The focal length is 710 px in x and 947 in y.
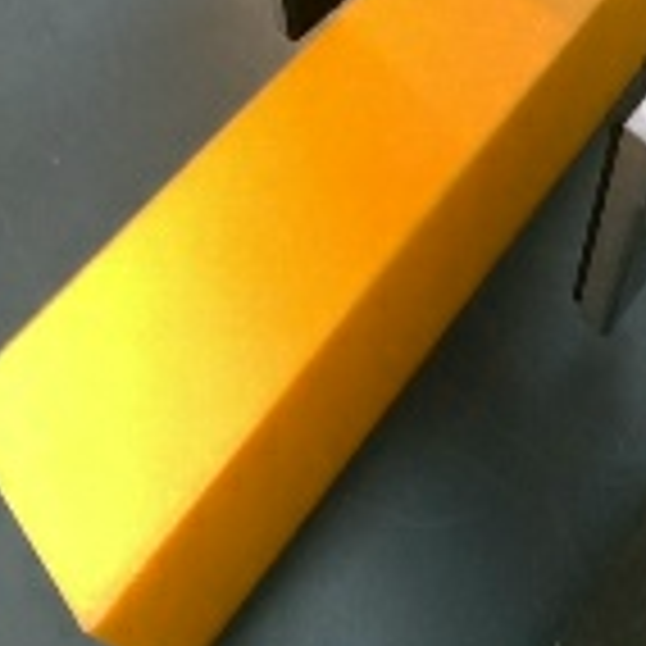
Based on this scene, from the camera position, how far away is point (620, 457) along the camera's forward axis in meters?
0.133

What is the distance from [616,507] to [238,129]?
0.286ft

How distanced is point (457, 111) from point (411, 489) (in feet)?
0.178

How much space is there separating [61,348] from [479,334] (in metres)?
0.080

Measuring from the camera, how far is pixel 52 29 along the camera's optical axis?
0.199m

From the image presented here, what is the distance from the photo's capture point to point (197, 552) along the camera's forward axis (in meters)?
0.109

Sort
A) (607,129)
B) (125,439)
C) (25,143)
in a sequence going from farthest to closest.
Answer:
(25,143) > (607,129) > (125,439)

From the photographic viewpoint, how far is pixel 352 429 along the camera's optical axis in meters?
0.133

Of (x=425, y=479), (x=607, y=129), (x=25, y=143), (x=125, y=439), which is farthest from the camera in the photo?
(x=25, y=143)

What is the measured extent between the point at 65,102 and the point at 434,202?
114 mm

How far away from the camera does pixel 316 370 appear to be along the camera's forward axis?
11.1 centimetres

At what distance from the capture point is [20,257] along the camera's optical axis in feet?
0.560

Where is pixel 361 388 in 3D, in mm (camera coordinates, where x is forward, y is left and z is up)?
(127, -7, -9)

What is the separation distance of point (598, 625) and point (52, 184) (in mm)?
142

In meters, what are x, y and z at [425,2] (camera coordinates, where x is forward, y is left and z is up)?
(0.134, -0.020, 0.047)

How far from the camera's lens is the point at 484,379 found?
5.62 inches

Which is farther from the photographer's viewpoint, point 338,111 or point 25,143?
point 25,143

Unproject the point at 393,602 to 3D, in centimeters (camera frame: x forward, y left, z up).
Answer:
(12.9, -1.3, -3.8)

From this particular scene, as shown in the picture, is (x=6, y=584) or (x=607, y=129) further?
(x=607, y=129)

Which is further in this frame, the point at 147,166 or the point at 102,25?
the point at 102,25

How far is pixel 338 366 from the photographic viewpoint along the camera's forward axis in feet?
0.379

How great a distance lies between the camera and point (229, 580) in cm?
12.2

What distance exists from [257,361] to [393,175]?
0.109 feet
